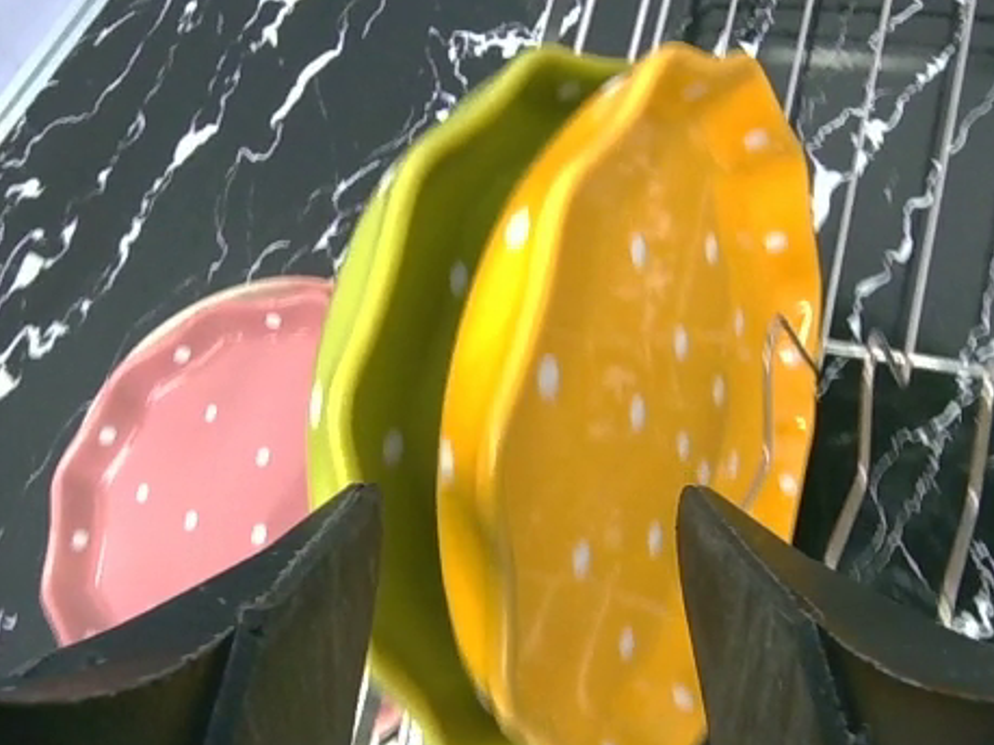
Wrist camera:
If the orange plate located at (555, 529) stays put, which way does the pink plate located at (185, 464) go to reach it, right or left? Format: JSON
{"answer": "right"}
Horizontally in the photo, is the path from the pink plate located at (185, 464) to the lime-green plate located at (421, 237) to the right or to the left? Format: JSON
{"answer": "right"}
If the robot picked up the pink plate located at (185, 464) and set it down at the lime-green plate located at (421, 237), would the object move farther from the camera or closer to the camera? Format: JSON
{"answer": "closer"}
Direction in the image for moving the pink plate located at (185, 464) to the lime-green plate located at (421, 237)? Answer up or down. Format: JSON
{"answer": "up"}
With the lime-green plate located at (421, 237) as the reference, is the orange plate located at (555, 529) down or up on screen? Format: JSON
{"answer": "down"}
